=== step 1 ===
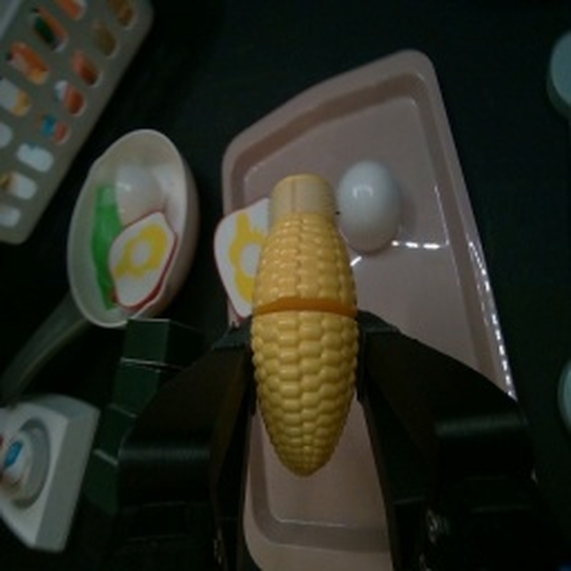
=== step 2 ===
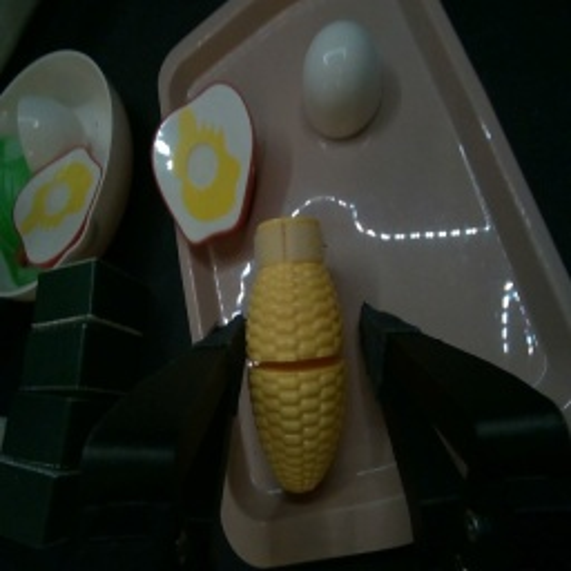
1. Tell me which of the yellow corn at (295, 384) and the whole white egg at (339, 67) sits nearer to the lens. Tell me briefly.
Closer: the yellow corn
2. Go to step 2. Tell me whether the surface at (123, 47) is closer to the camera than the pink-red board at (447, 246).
No
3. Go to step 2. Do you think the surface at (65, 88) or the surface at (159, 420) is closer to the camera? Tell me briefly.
The nearer one is the surface at (159, 420).
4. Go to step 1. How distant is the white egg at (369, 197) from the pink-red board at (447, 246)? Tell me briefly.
About 4.9 cm.
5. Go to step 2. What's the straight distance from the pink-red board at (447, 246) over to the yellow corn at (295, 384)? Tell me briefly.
8.1 cm or so.
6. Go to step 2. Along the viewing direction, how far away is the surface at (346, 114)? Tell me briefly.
Approximately 15.9 cm.
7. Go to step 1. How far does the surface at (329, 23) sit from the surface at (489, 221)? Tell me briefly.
About 16.6 cm apart.
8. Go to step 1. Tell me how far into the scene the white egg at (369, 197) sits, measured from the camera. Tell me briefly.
The camera is 19.4 cm from the white egg at (369, 197).
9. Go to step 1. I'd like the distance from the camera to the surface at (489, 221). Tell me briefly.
Estimated at 19.1 cm.
